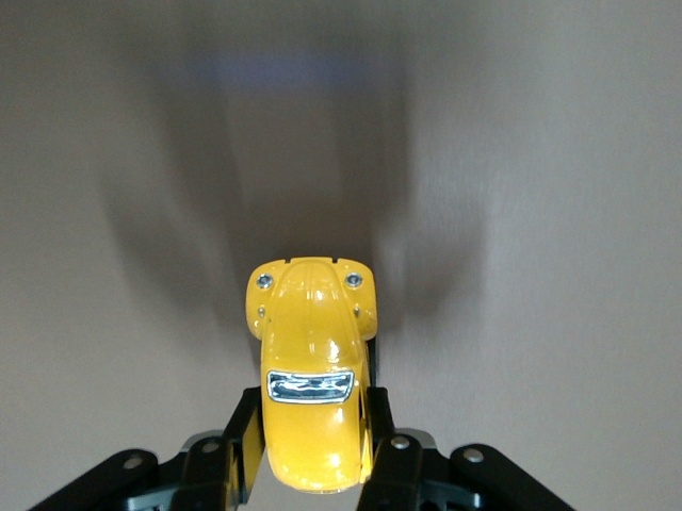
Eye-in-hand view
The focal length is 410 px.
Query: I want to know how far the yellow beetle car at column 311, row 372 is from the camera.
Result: 13.0 centimeters
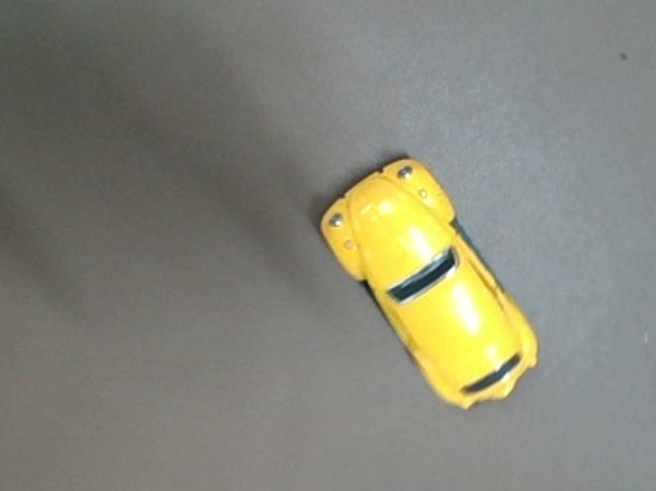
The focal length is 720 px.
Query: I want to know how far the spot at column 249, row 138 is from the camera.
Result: 27.4 centimeters
